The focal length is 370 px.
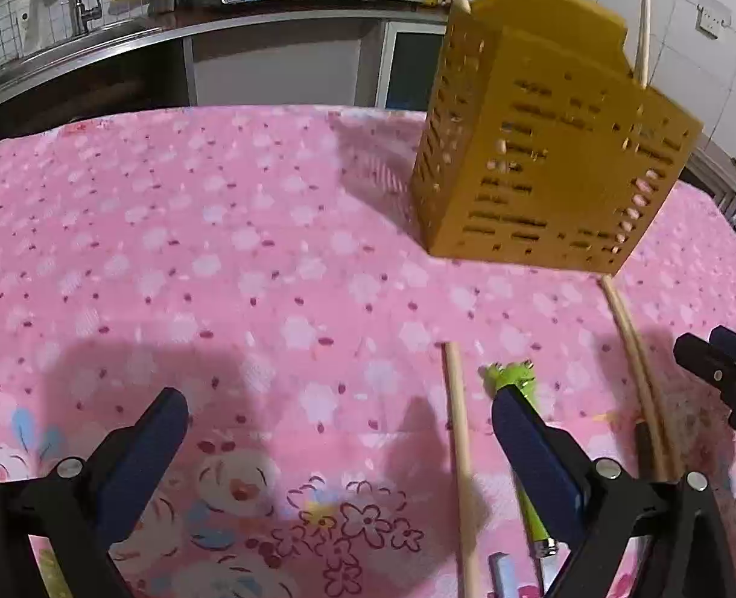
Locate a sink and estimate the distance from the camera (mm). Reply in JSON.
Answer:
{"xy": [55, 60], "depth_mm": 483}

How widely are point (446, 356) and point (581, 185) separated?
117mm

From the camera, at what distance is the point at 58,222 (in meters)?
0.179

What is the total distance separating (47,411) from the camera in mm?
112

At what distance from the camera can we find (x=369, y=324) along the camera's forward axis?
171 mm

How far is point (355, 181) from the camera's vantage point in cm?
23.9

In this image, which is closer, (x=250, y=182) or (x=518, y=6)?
(x=518, y=6)

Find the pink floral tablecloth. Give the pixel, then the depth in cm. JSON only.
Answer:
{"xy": [216, 264], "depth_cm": 17.8}

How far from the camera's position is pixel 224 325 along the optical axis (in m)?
0.157

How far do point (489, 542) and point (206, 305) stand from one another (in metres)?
0.160

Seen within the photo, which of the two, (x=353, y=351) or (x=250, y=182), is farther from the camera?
(x=250, y=182)

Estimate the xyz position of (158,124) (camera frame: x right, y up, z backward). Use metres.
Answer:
(-0.184, 0.156, -0.267)

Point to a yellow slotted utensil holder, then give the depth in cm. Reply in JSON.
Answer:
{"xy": [548, 143], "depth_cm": 15.2}

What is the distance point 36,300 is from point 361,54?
116.4 cm

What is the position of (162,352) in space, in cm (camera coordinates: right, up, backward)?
(-8.9, -2.4, -14.3)

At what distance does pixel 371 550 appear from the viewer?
0.111 metres

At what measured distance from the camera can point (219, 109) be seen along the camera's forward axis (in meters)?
0.288

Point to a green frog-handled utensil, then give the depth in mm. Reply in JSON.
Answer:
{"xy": [515, 373], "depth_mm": 152}

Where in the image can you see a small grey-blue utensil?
(505,591)

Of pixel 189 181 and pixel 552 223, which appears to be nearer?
pixel 552 223

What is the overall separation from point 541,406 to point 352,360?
0.091 meters

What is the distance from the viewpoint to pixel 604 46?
167mm

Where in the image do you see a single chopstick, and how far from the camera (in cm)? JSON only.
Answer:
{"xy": [464, 494], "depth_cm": 12.8}
